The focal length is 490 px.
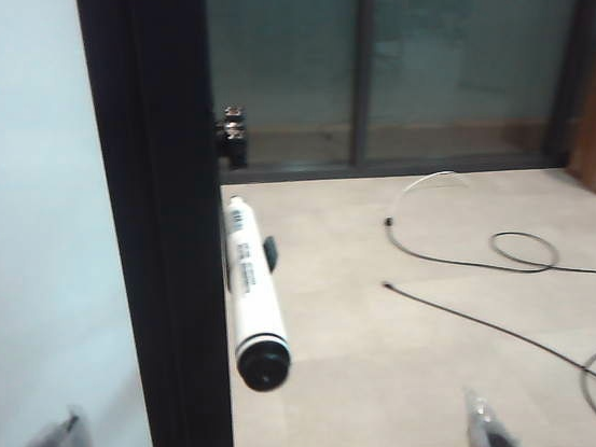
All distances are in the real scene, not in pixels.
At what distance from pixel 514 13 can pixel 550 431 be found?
177.2 centimetres

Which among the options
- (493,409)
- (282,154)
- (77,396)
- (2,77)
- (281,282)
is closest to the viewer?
(2,77)

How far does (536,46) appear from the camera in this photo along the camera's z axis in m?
2.21

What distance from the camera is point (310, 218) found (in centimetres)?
203.4

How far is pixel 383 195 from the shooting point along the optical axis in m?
2.25

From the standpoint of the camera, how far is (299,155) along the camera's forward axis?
2.28m

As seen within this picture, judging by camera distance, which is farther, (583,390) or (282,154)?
(282,154)

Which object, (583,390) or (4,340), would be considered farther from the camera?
(583,390)

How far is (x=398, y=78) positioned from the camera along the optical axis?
7.188 ft

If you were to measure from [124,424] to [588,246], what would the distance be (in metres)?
2.05

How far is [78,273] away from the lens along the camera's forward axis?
7.18 inches

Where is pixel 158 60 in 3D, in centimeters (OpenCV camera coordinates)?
(-3.9, -4.6, 14.2)

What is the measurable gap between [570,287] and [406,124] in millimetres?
1044

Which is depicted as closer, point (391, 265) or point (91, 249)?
point (91, 249)

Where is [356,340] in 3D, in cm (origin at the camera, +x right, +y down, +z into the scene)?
(16.4, 33.1, 136.8)

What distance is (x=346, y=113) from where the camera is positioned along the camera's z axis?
2225mm

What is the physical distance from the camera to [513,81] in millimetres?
2271

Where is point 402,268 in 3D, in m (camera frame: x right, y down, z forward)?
(0.368, 0.159, 1.705)

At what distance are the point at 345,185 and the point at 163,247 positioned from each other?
7.178ft

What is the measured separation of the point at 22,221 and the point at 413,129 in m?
2.28

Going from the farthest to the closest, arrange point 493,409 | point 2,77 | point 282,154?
point 282,154, point 493,409, point 2,77

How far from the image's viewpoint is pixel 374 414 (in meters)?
1.14

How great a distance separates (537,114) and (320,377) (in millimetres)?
1835
